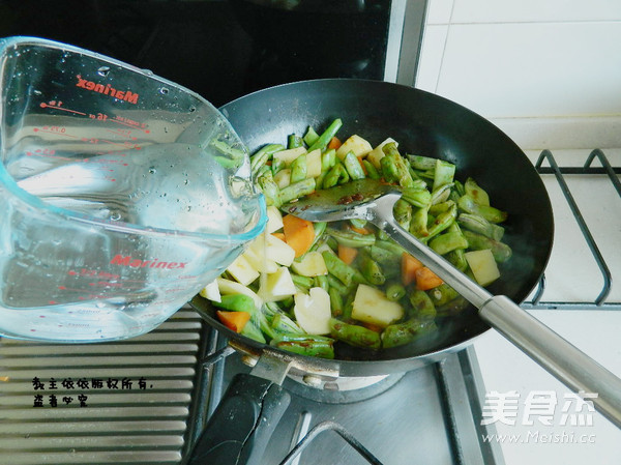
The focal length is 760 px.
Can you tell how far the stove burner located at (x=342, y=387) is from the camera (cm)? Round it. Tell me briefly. The distance from the camera to the stove burner located at (x=342, y=387) is 62 cm.
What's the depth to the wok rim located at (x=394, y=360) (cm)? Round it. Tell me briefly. In camera coordinates, the wok rim located at (x=394, y=360) has a depth of 54 cm.
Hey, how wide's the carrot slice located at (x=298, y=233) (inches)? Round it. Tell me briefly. The carrot slice located at (x=298, y=233) has a width of 1 in.
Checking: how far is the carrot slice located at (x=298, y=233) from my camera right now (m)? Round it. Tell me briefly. Along the camera's viewing axis, the carrot slice located at (x=298, y=233) is 0.68 m out.
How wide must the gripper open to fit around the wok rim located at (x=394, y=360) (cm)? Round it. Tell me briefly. The wok rim located at (x=394, y=360) is roughly 26 cm across.
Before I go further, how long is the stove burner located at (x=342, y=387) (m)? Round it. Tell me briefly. Measured along its longest side, the stove burner located at (x=342, y=387) is about 0.10 m.
